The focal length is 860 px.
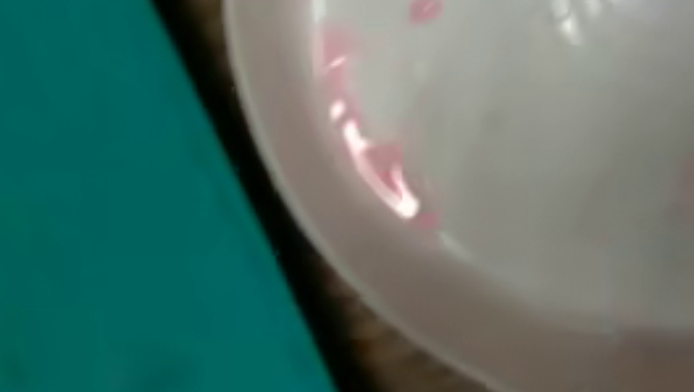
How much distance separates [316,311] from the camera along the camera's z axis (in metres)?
0.232

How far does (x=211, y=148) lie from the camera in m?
0.226

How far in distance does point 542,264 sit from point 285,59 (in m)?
0.077

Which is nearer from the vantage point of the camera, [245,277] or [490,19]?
[490,19]

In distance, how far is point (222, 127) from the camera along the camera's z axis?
22.8cm

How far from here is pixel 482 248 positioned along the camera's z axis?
209 millimetres

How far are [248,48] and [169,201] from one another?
0.062 meters

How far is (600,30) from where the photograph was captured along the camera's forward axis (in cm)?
19.0

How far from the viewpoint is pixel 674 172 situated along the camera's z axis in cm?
19.3

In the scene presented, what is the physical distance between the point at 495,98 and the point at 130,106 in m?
0.101

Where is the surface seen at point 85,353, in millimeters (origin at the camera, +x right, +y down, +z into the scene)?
(-80, 48, 257)

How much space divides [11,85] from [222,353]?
101 millimetres

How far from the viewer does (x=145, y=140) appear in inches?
9.25

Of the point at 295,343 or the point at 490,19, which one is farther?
the point at 295,343

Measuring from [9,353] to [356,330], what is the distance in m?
0.118

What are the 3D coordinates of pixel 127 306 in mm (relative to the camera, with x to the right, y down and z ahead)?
(-65, 32, 249)

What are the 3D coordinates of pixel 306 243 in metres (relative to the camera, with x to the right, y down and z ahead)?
(-0.011, 0.012, 0.228)

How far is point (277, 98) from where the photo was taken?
0.655 feet

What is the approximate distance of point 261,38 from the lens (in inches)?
7.74

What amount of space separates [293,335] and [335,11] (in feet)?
0.285
